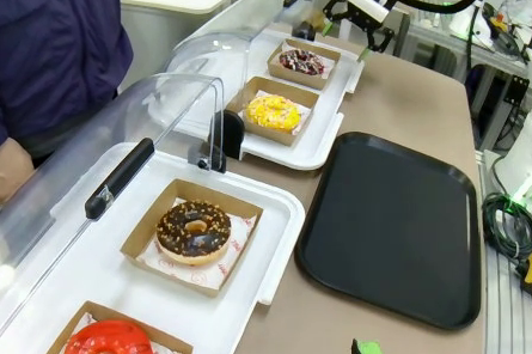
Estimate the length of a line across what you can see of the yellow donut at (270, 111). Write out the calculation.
Physical size ≈ 9.0 cm
Opposite edges: (248, 106), (301, 117)
Apparent size = √((301 - 248)² + (117 - 106)²) = 54 px
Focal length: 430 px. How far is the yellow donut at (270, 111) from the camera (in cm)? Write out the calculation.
Depth = focal length · physical size / apparent size = 430 · 9.0 / 54 = 71.7 cm
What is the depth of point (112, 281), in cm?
50.5
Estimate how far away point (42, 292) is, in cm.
49.1
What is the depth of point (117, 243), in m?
0.545
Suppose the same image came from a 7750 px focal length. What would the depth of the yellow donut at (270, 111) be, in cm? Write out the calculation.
Depth = focal length · physical size / apparent size = 7750 · 9.0 / 54 = 1291.7 cm
